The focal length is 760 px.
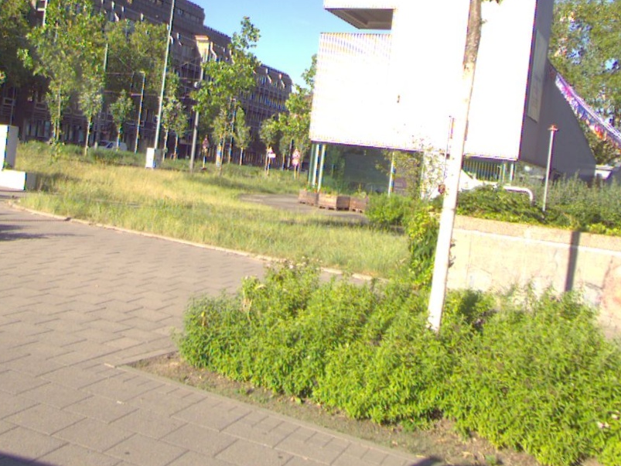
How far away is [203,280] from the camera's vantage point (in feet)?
26.3

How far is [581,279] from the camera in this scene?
340 inches

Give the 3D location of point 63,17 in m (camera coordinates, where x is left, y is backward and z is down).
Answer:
(8.57, -25.21, -7.14)

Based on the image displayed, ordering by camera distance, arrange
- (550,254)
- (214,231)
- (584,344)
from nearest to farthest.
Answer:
(584,344) < (550,254) < (214,231)

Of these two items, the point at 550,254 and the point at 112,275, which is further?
the point at 550,254

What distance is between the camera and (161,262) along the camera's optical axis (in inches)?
345

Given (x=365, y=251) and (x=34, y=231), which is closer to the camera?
(x=34, y=231)

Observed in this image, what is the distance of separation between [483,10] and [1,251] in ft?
18.7

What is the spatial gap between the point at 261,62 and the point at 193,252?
2887 centimetres

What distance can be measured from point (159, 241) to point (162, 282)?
10.2 feet

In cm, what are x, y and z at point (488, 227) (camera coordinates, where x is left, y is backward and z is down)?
(-202, -902, -8)

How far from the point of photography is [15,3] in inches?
2917

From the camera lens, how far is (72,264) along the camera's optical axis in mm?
7903

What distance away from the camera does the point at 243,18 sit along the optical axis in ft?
122

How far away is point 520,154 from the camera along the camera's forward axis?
3244 centimetres

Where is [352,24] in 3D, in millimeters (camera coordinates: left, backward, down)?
(-2048, -38367, -10175)

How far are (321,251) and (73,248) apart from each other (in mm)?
3783

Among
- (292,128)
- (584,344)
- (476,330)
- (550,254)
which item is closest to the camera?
(584,344)

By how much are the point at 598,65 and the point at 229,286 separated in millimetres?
69049

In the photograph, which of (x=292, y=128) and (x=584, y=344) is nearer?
(x=584, y=344)

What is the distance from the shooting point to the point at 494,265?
9013mm

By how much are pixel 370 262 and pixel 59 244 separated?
13.0 feet

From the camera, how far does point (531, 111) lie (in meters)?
33.3
